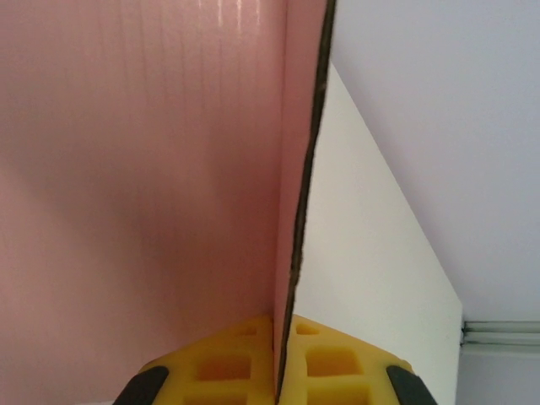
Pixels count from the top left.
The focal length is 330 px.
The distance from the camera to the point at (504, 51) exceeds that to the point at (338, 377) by 10.9 inches.
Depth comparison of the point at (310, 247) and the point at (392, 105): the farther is the point at (392, 105).
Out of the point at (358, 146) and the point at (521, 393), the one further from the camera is the point at (521, 393).
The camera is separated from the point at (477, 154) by 16.1 inches.
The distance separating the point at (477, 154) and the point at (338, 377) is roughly 17.2 inches.
